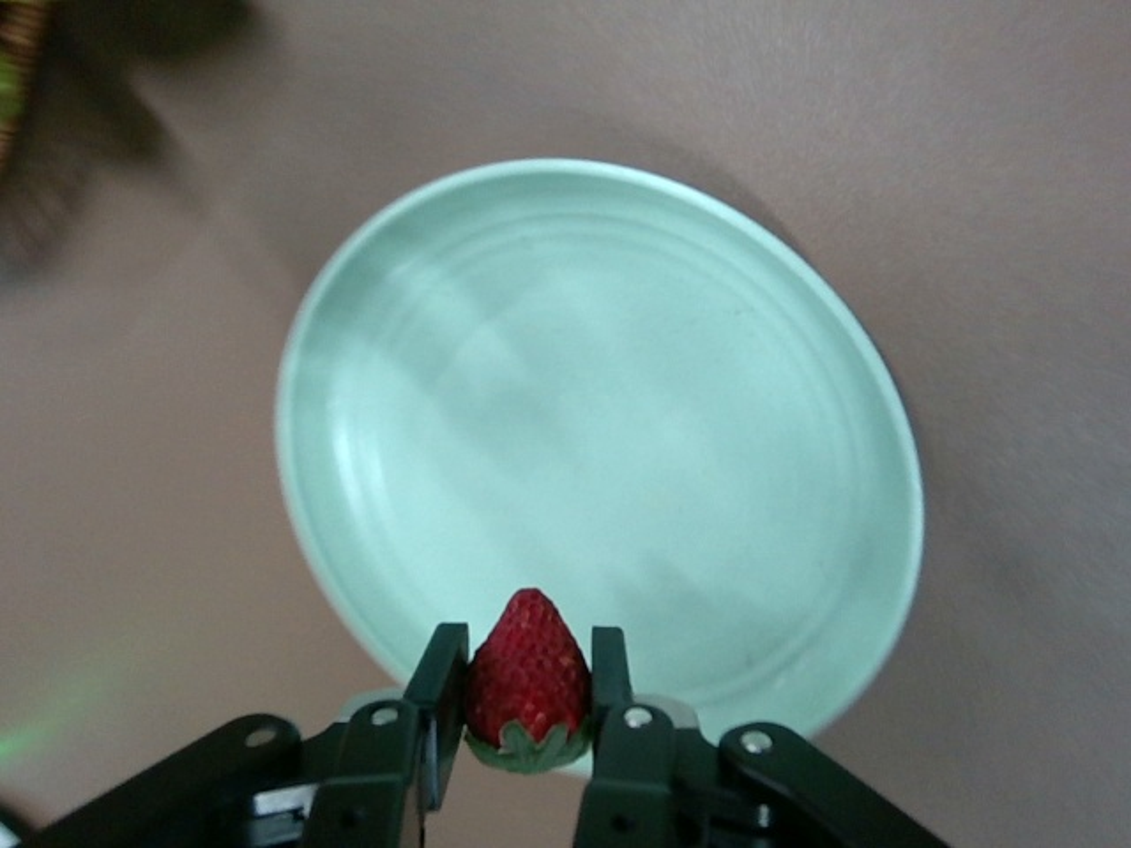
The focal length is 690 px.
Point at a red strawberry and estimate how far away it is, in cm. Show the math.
Position in the image: (527, 675)
Edge pixels: (529, 589), (529, 772)
Apparent span = 772 - 589 = 183 px
True span ~ 3.9 cm
Distance = focal length * true span / apparent span = 690 * 3.9 / 183 = 14.7 cm
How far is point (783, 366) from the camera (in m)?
0.187
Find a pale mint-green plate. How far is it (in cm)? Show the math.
Position in the image: (599, 407)
Edge pixels: (277, 382), (922, 499)
Apparent span = sqrt((922 - 277)**2 + (499 - 382)**2) = 656 px
True span ~ 19.5 cm
Distance = focal length * true span / apparent span = 690 * 19.5 / 656 = 20.5 cm
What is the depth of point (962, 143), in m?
0.164
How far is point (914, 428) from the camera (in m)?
0.190
